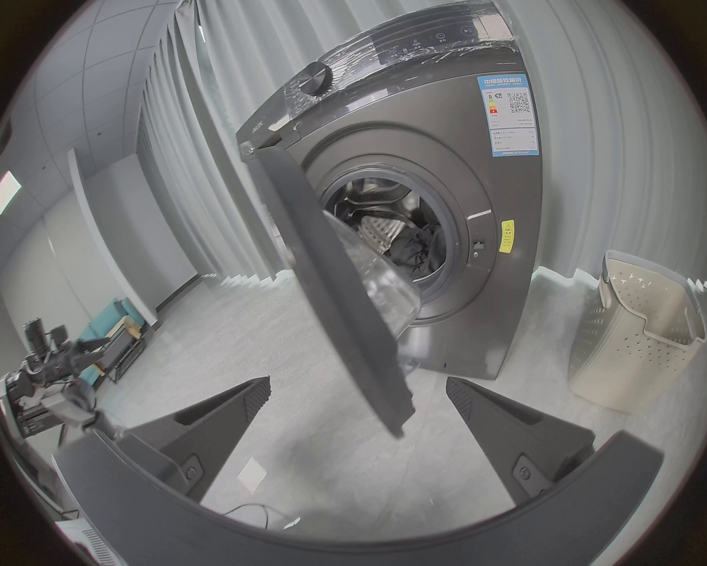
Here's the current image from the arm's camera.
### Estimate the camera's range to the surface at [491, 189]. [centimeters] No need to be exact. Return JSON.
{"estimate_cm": 22}

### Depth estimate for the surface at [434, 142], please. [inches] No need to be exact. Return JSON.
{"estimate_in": 9}

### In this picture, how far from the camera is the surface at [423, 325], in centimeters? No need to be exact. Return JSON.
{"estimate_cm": 46}

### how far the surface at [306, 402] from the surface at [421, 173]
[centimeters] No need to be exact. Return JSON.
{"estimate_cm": 78}

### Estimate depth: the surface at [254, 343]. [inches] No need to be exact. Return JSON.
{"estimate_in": 40}

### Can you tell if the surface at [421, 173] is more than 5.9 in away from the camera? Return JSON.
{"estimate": true}

